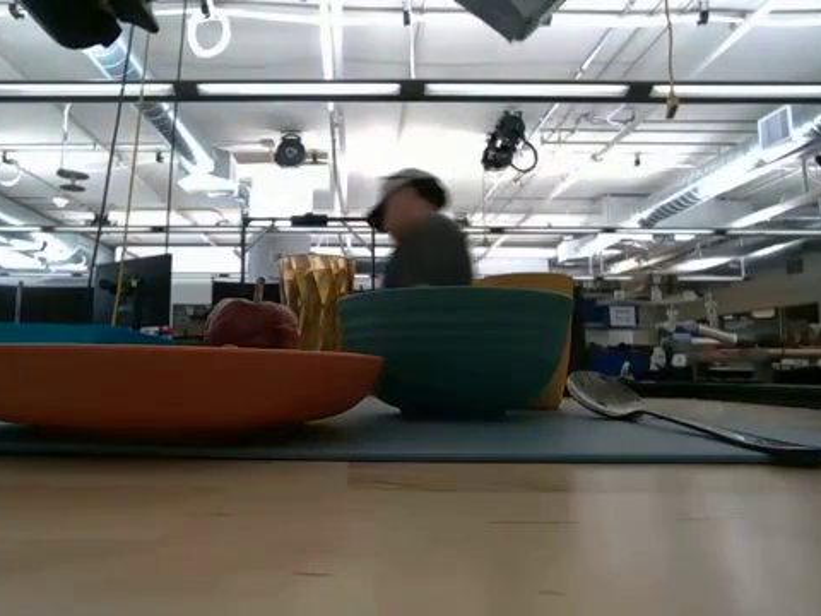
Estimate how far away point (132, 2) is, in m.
0.37
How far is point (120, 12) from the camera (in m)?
0.39
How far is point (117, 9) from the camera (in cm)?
38.8
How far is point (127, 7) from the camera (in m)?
0.38
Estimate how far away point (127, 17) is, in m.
0.40
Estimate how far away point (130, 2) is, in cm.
37.4
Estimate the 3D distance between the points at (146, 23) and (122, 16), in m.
0.02
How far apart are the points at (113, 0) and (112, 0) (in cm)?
0.1
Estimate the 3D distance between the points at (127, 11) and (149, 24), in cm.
1.6
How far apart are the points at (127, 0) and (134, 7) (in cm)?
0.6
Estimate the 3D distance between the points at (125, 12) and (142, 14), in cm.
1.5
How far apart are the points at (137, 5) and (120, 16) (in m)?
0.03
